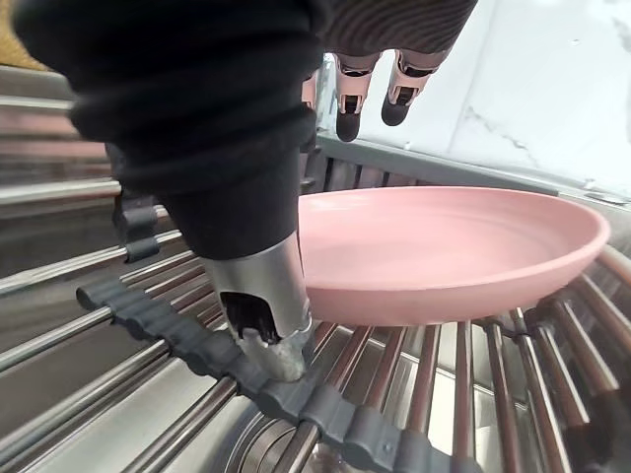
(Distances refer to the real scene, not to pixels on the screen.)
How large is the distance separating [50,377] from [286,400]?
0.388ft

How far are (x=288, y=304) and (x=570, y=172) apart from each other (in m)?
0.427

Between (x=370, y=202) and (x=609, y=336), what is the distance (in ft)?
0.609

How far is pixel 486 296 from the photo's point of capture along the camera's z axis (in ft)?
0.299

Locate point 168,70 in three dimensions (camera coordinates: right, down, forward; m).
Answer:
(-0.019, -0.024, 0.040)

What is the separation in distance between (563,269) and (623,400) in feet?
0.162

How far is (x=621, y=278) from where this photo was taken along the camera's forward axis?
0.139 meters

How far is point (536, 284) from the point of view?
92mm

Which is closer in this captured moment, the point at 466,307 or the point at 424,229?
the point at 466,307

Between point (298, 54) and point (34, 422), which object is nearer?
point (298, 54)

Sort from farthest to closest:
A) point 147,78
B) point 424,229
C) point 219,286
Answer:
1. point 424,229
2. point 219,286
3. point 147,78

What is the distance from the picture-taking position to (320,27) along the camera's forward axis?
0.051 m

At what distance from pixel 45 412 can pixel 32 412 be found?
46 mm

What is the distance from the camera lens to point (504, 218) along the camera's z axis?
0.197 m

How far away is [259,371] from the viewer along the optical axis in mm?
98

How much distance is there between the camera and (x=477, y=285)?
3.50 inches

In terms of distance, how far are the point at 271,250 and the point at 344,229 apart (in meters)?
0.188

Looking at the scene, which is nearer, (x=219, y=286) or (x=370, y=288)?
(x=219, y=286)

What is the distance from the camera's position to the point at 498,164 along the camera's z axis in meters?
0.379

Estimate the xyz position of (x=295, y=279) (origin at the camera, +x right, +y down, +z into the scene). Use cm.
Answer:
(-0.3, 0.8, 7.0)

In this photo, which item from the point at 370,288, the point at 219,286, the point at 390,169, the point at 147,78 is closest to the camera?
the point at 147,78

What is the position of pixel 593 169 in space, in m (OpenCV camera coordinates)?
(0.325, -0.088, 0.336)

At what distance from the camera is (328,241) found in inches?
9.13
